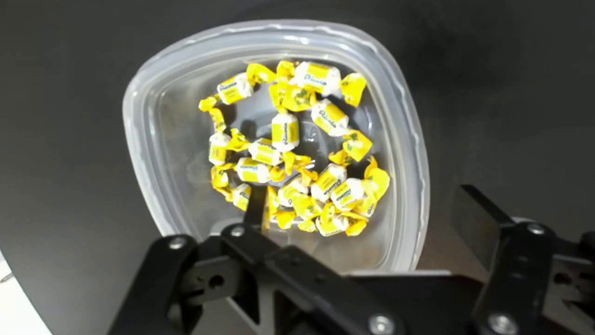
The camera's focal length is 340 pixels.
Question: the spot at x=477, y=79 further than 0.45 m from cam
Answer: no

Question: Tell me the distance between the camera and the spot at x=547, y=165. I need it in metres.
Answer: 0.200 m

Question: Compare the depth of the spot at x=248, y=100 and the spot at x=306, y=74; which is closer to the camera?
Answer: the spot at x=306, y=74

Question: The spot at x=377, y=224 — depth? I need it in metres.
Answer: 0.238 m

